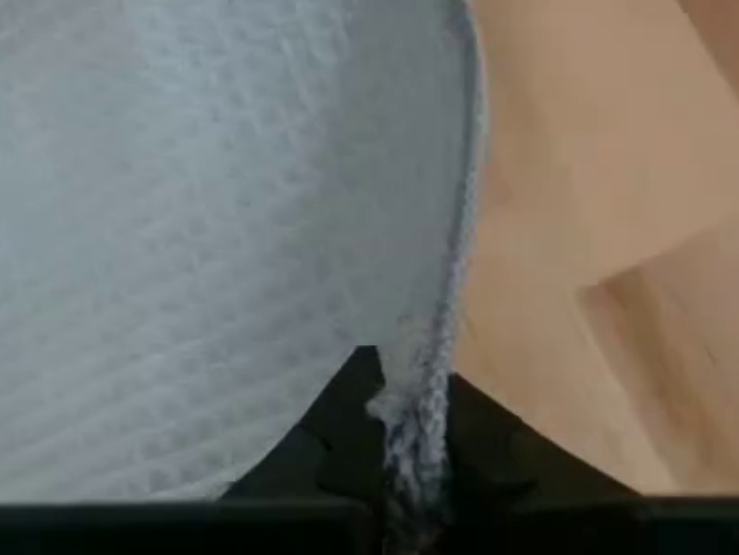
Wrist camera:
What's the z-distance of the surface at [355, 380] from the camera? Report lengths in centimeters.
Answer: 9.0 centimetres
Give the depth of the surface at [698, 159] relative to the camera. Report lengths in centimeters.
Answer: 12.0 centimetres
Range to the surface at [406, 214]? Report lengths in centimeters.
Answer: 13.2 centimetres
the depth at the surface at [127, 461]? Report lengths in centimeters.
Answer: 14.4 centimetres
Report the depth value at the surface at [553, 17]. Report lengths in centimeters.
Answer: 13.1 centimetres
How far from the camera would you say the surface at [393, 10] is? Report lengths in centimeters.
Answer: 13.6 centimetres
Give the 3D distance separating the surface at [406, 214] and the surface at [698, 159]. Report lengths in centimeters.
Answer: 5.7 centimetres
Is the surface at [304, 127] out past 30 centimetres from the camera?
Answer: nope
